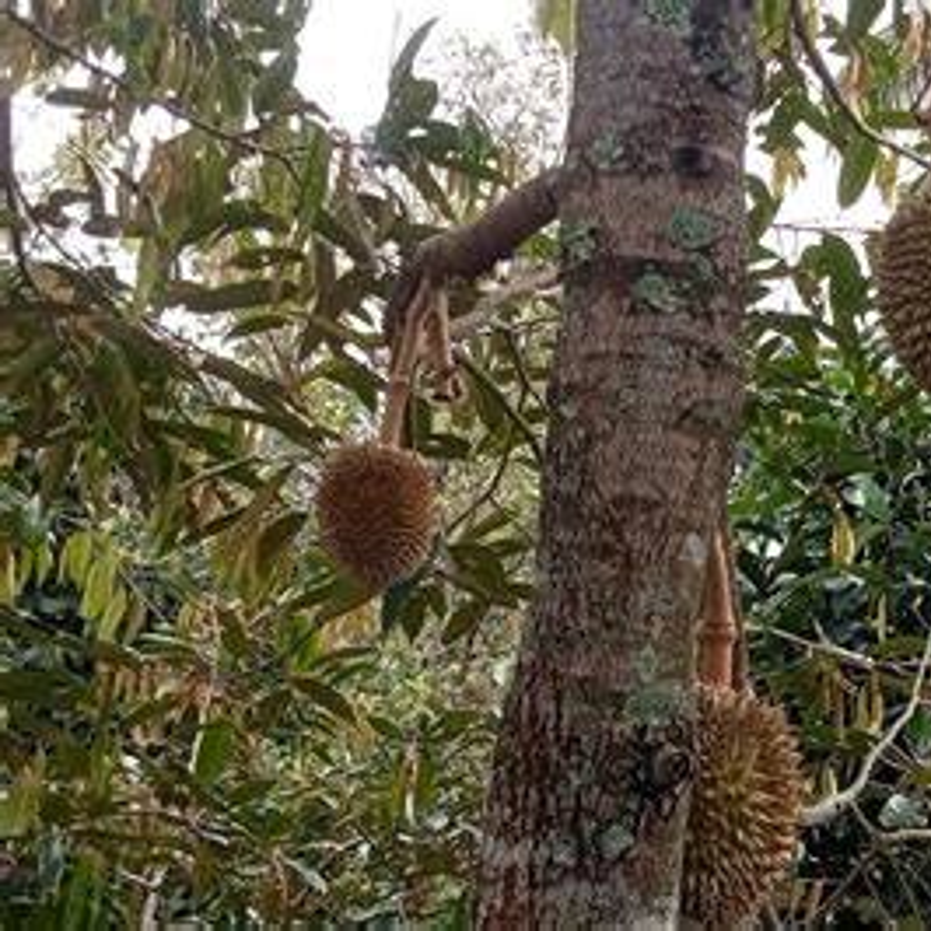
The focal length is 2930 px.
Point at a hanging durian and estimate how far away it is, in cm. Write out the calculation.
Pixel: (379, 484)
Opposite edges: (365, 586), (425, 285)
Size in the image = √((425 − 365)² + (586 − 285)²) = 307 px
Real size ≈ 28.9 cm
Distance from the camera = focal length × real size ÷ size in the image = 2930 × 28.9 ÷ 307 = 275.8 cm
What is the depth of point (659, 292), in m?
1.976
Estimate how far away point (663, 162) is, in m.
2.004
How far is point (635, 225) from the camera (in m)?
1.989
